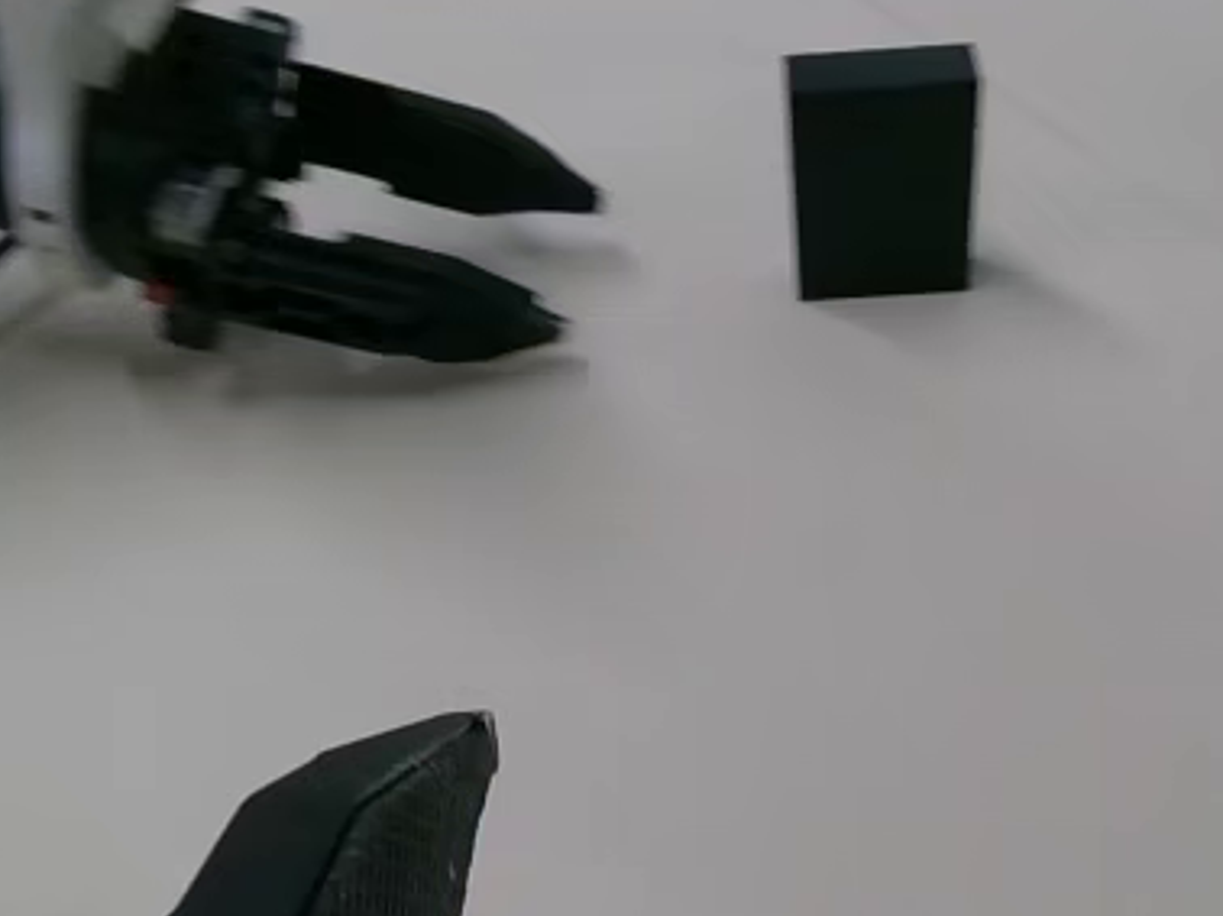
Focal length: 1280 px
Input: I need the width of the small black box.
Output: 0.043 m
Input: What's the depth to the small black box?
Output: 0.290 m
